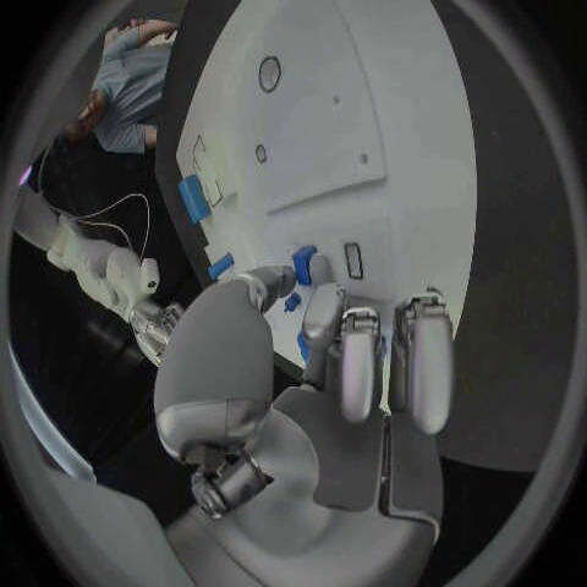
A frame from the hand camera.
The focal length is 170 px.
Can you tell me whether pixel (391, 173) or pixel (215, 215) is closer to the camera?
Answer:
pixel (391, 173)
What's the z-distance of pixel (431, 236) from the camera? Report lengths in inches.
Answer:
approximately 3 inches
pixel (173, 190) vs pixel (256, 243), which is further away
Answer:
pixel (173, 190)
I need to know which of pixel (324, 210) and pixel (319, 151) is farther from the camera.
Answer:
pixel (324, 210)
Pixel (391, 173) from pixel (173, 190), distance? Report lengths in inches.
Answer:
approximately 18 inches
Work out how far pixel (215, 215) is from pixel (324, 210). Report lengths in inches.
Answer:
approximately 7 inches
